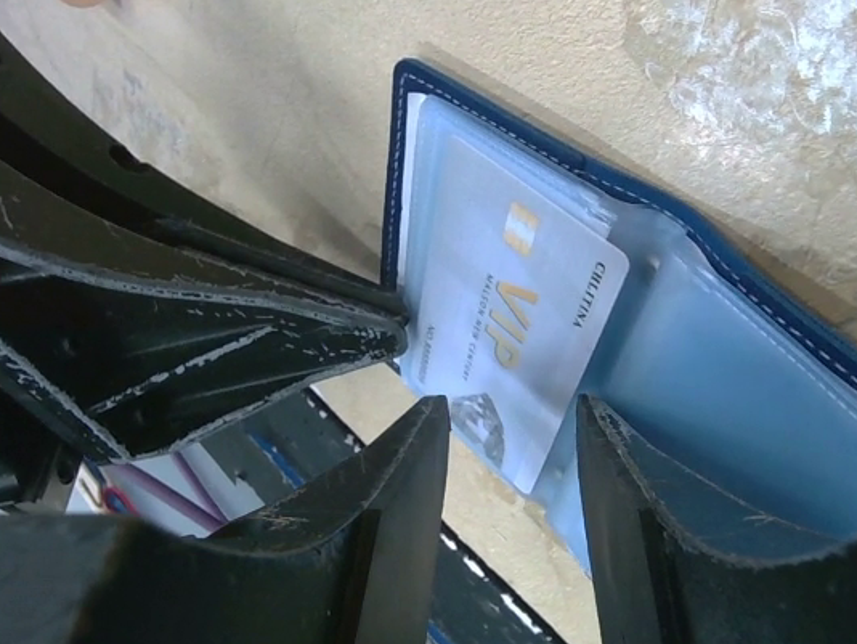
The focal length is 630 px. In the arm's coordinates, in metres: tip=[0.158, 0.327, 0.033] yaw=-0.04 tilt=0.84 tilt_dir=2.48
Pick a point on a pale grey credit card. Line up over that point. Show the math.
Pale grey credit card: at (522, 280)
Where the gripper would land: (542, 390)
Gap right in the picture ≈ -0.005 m
Gap up in the picture ≈ 0.028 m
Picture right, in the arm's axes = (cos(yaw), sin(yaw)) = (cos(-0.04), sin(-0.04)) = (0.999, -0.040)
Picture up, in the arm's axes = (-sin(yaw), cos(yaw)) = (0.040, 0.999)
Move = gap right × picture right + gap up × picture up = -0.005 × (0.999, -0.040) + 0.028 × (0.040, 0.999) = (-0.004, 0.028) m
Target = tip + move = (0.158, 0.327) + (-0.004, 0.028) = (0.154, 0.355) m
Length of the move = √((-0.004)² + 0.028²) = 0.028 m
Already lined up (within 0.02 m)? 0.028 ≥ 0.02, so no
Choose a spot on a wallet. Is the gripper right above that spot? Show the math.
Wallet: at (557, 280)
Where the gripper would land: (542, 390)
Gap right in the picture ≈ 0.006 m
Gap up in the picture ≈ 0.031 m
Picture right, in the arm's axes = (cos(yaw), sin(yaw)) = (cos(-0.04), sin(-0.04)) = (0.999, -0.040)
Picture up, in the arm's axes = (-sin(yaw), cos(yaw)) = (0.040, 0.999)
Move = gap right × picture right + gap up × picture up = 0.006 × (0.999, -0.040) + 0.031 × (0.040, 0.999) = (0.007, 0.031) m
Target = tip + move = (0.158, 0.327) + (0.007, 0.031) = (0.165, 0.358) m
Length of the move = √(0.007² + 0.031²) = 0.032 m
Lined up (within 0.02 m)? 0.032 ≥ 0.02, so no
